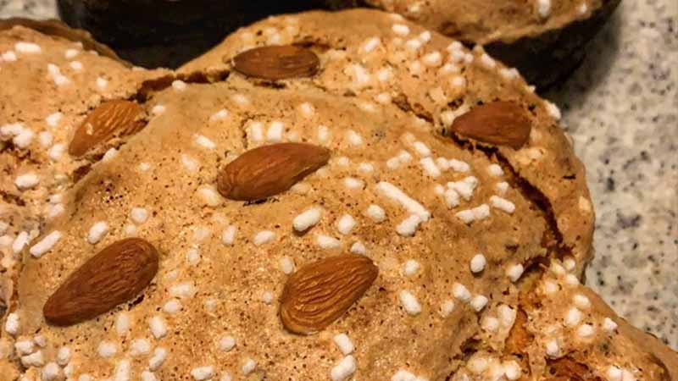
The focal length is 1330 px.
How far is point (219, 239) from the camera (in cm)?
24.0
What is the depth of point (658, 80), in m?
0.316
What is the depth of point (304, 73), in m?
0.263
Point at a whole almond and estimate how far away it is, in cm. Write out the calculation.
Position in the image: (103, 282)
Opposite edges: (46, 319), (154, 249)
Apparent size = √((154 - 46)² + (319 - 249)²) = 129 px
Physical size ≈ 2.3 cm
Depth = focal length × physical size / apparent size = 1330 × 2.3 / 129 = 23.7 cm
